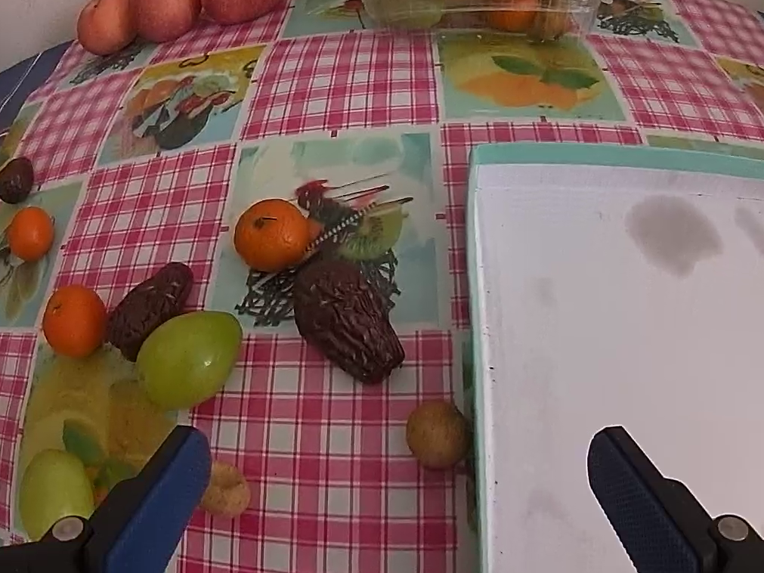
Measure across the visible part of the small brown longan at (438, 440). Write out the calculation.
True size ≈ 2.7 cm
Edge pixels: (438, 399), (438, 470)
Size in the image = 470 - 399 = 71 px
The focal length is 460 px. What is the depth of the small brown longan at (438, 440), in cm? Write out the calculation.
Depth = focal length · true size / size in the image = 460 · 2.7 / 71 = 17.5 cm
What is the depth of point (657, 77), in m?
0.26
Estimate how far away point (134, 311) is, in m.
0.19
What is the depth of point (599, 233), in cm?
21.5
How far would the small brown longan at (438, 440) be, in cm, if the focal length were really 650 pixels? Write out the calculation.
Depth = focal length · true size / size in the image = 650 · 2.7 / 71 = 24.7 cm
